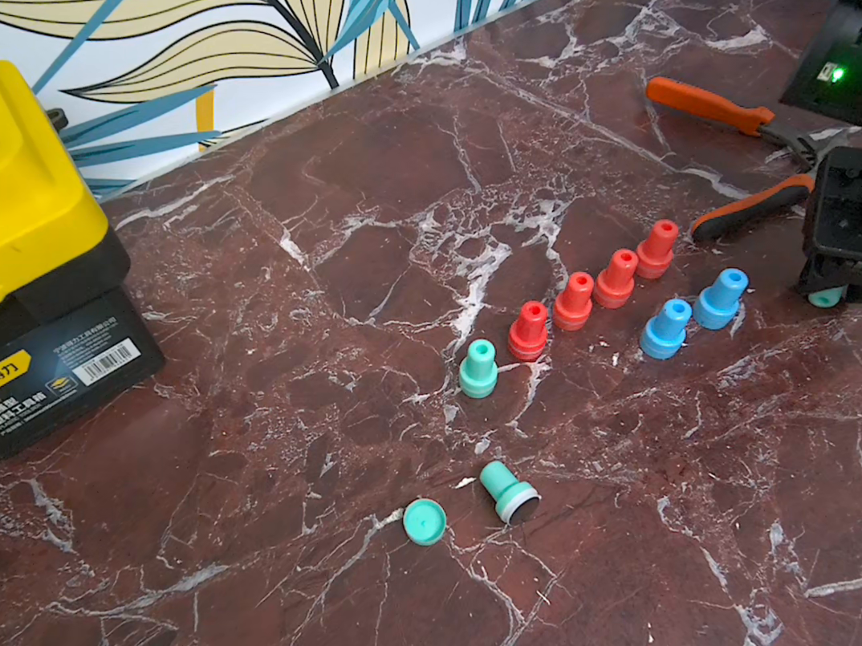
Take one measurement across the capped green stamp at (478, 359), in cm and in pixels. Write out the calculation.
Physical size ≈ 3.9 cm
Edges: (478, 339), (478, 398)
Size in the image = 398 − 339 = 59 px
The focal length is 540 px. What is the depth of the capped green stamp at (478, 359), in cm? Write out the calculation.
Distance = focal length × physical size ÷ size in the image = 540 × 3.9 ÷ 59 = 35.7 cm
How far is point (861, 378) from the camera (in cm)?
37.0
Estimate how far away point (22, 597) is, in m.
0.343
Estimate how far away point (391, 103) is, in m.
0.560
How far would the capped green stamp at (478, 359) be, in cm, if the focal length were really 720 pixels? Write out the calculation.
Distance = focal length × physical size ÷ size in the image = 720 × 3.9 ÷ 59 = 47.6 cm
